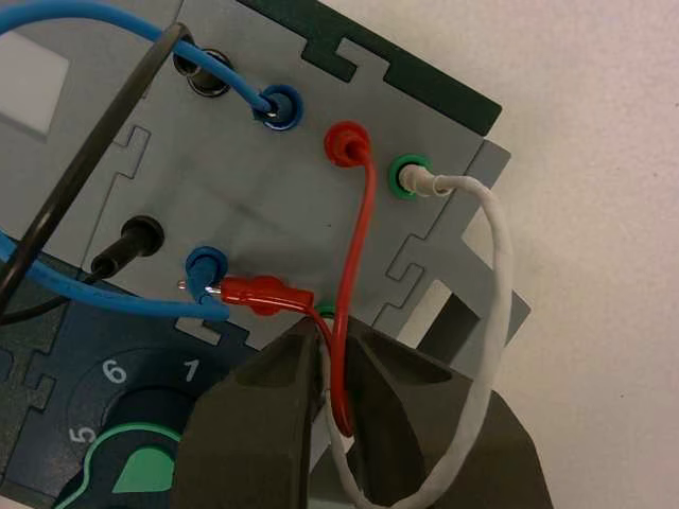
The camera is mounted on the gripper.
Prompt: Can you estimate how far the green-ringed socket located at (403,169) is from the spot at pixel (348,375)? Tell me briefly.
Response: ~6 centimetres

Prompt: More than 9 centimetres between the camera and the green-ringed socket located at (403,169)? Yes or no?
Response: yes

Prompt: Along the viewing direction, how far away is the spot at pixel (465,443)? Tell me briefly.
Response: Somewhere near 7 centimetres.

